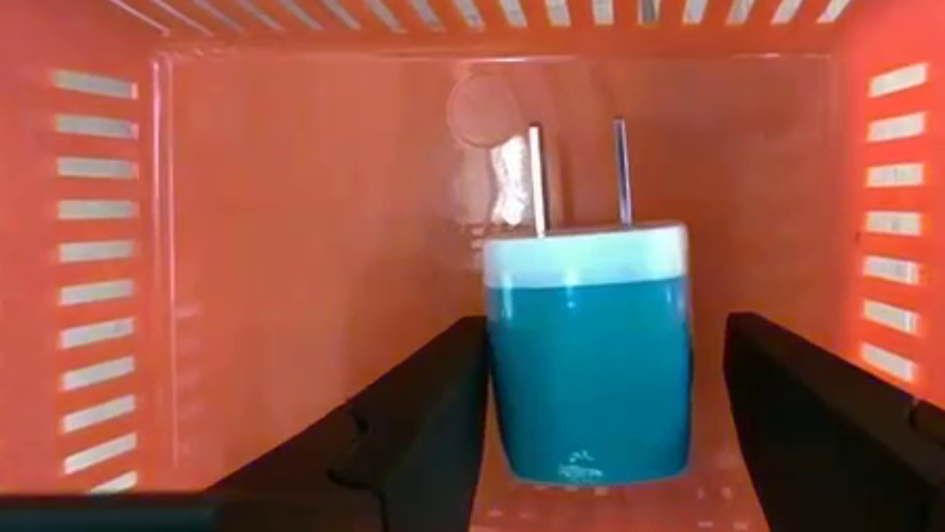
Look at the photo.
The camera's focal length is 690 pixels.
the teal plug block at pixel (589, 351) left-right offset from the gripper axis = 0.6 cm left.
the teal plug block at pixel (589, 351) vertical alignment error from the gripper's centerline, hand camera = 0.9 cm up.
